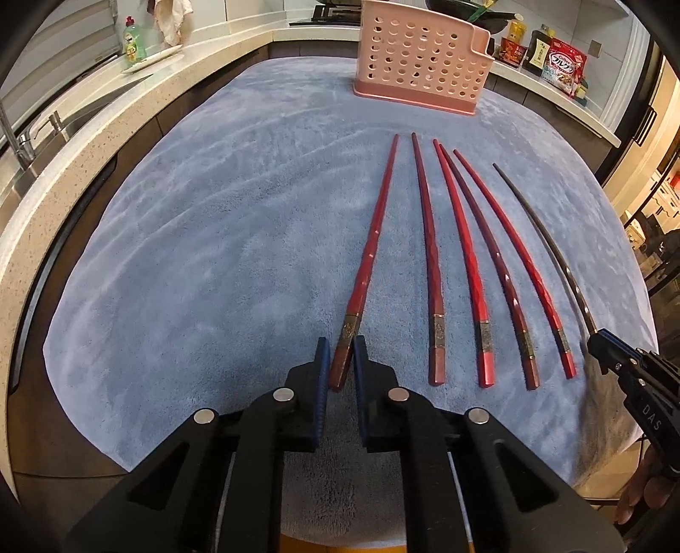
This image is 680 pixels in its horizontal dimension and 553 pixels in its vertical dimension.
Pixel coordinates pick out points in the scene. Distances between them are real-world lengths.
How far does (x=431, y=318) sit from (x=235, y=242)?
5.11 inches

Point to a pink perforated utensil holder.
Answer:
(420,59)

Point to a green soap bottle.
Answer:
(135, 39)

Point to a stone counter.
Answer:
[85,141]

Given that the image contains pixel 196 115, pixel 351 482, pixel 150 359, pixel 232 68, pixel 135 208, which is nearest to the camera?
pixel 351 482

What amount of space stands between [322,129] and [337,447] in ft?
0.862

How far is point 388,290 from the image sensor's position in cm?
15.0

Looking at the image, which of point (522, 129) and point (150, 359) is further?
point (522, 129)

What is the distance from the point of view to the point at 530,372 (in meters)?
0.124

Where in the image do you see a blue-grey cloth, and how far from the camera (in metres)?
[212,255], 0.154 metres

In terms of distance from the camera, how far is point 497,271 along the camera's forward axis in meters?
0.163

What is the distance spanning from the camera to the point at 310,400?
77mm

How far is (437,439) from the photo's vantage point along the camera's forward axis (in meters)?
0.054

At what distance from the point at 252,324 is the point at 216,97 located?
1.159 ft

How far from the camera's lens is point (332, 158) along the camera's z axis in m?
0.207

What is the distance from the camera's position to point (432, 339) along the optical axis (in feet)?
0.444

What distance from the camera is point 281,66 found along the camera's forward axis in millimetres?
365

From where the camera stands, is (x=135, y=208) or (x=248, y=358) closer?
(x=248, y=358)

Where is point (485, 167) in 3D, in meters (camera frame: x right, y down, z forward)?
(0.152, -0.115, 0.228)

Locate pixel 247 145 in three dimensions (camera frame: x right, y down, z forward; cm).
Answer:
(-8.9, -12.3, 21.4)

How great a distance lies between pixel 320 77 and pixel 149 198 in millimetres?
320
